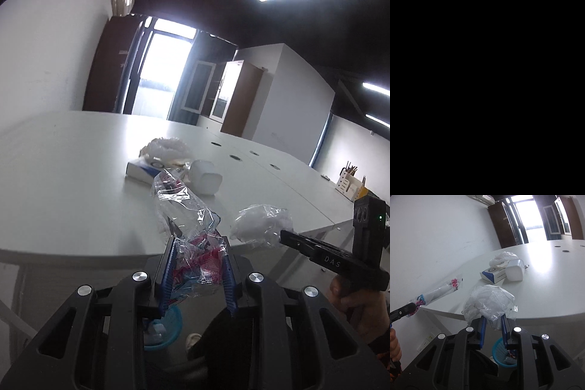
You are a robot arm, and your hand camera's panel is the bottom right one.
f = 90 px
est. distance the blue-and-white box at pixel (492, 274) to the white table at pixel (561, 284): 240 millimeters
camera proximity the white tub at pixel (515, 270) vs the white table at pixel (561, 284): The white table
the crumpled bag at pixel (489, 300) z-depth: 114 millimeters
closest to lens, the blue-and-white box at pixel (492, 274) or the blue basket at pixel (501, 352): The blue-and-white box
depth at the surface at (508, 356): 635 millimeters
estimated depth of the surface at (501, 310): 108 millimeters
